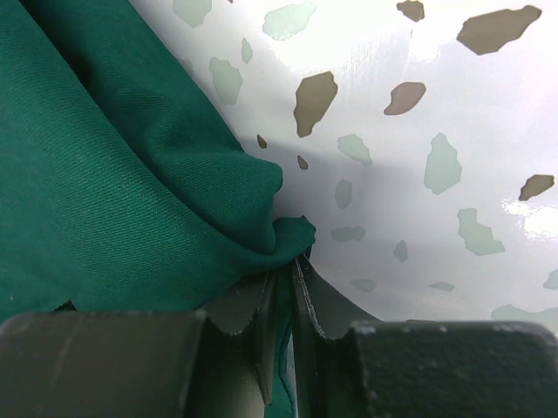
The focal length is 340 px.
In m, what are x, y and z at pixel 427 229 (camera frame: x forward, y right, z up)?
(0.123, 0.051, -0.005)

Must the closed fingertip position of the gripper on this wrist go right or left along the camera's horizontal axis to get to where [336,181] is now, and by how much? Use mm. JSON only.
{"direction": "right", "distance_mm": 21}

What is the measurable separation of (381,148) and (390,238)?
34mm

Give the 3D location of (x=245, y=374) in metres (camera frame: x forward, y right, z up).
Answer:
(0.063, -0.008, -0.030)

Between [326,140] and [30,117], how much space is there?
3.75 inches

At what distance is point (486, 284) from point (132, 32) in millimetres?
164

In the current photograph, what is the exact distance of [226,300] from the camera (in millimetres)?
89

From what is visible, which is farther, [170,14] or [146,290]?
[170,14]

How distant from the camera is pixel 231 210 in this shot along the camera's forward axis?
116 mm

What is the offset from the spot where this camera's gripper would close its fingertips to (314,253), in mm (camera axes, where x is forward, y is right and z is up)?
(-1, 14, 1)

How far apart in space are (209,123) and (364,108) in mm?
61

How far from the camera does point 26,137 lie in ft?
0.338

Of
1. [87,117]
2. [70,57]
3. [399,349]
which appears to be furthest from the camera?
[70,57]

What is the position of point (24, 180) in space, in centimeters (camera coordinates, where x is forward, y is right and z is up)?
(11.4, -8.8, 1.1)

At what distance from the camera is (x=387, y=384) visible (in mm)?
31

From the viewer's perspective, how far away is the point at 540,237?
10.7 cm

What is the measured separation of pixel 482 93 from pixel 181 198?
0.098 metres

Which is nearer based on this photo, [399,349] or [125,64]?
[399,349]

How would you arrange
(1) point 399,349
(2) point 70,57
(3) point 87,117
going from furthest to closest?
(2) point 70,57 → (3) point 87,117 → (1) point 399,349

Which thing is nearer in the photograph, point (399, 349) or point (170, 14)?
point (399, 349)

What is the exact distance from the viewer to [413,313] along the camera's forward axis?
0.448 feet

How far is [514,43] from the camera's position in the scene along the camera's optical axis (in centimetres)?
9.4

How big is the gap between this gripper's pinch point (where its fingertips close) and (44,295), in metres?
0.111

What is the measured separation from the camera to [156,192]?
0.333ft

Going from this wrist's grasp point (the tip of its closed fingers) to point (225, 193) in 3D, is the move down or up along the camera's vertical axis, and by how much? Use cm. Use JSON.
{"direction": "up", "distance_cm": 2.5}

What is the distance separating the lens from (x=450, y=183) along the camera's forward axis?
0.374 feet

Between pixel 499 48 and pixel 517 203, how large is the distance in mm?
47
